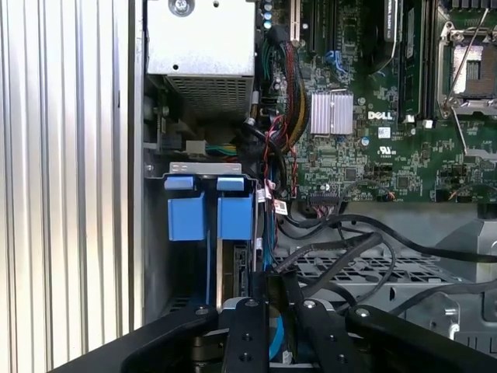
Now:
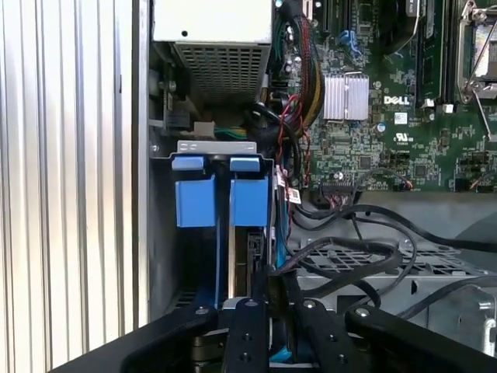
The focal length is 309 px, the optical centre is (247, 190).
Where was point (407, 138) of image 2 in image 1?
[390, 151]
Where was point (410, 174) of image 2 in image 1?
[393, 185]
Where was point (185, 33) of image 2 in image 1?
[176, 67]
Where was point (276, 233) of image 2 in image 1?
[263, 243]
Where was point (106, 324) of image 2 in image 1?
[105, 327]
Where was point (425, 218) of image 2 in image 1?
[408, 227]
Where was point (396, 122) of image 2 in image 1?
[380, 136]
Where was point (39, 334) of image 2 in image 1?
[41, 338]
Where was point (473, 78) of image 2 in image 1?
[452, 95]
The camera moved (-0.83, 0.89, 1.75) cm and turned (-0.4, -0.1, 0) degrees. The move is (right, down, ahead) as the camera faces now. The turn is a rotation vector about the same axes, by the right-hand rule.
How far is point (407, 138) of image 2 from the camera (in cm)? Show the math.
Match in image 1: (390, 151)
Lens distortion: small
With the camera's turn undone = (390, 151) rotated by (0.4, 0.1, 0) degrees = (391, 149)
Parallax in x = 391 − 407 = -16 px
Pixels from centre = 391 − 247 = 144 px
Depth = (focal length × move right − pixels from centre × move ahead) / parallax = (309 × (-0.83) − 144 × 1.75) / (-16) = (-256.47 − 252) / (-16) = -508.47 / (-16) = 31.8 cm
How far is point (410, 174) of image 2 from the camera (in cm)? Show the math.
Match in image 1: (393, 185)
Lens distortion: small
With the camera's turn undone = (393, 185) rotated by (0.4, 0.1, 0) degrees = (394, 183)
Parallax in x = 394 − 410 = -16 px
Pixels from centre = 394 − 247 = 147 px
Depth = (focal length × move right − pixels from centre × move ahead) / parallax = (309 × (-0.83) − 147 × 1.75) / (-16) = (-256.47 − 257.25) / (-16) = -513.72 / (-16) = 32.1 cm
